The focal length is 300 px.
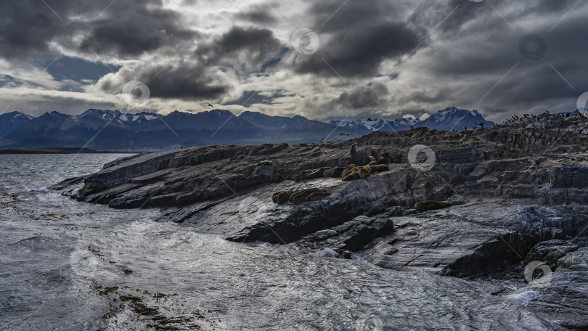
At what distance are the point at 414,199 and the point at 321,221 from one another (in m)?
10.7

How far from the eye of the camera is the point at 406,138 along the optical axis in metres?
45.9

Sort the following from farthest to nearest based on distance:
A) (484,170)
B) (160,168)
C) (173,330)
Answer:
(160,168)
(484,170)
(173,330)

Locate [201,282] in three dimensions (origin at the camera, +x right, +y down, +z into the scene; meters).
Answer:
(-5.56, 7.04, 18.03)

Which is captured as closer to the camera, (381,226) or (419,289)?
(419,289)

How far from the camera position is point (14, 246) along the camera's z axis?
23.1 metres

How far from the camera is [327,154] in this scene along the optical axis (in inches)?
1825

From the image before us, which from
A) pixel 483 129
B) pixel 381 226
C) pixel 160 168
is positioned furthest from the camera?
pixel 160 168

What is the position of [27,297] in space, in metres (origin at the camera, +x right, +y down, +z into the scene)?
(-13.15, 6.51, 14.84)

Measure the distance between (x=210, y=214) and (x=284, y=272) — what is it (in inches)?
683

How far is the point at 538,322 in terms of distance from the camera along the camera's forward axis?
13.2 metres

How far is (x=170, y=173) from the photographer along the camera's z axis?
51.3 meters

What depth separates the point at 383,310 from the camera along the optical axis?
14555 millimetres

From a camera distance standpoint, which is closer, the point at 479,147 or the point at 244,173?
the point at 479,147

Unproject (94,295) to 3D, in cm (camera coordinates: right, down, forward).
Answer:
(-1019, 664, 1530)

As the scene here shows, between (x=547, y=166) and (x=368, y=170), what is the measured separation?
17.0m

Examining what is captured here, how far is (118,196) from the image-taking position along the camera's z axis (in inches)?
1795

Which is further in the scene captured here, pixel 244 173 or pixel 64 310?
pixel 244 173

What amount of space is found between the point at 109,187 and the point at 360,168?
4451 centimetres

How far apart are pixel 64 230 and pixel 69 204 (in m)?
20.4

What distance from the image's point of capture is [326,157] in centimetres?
4381

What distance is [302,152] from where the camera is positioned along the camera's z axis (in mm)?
51375

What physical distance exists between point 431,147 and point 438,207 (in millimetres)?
12270
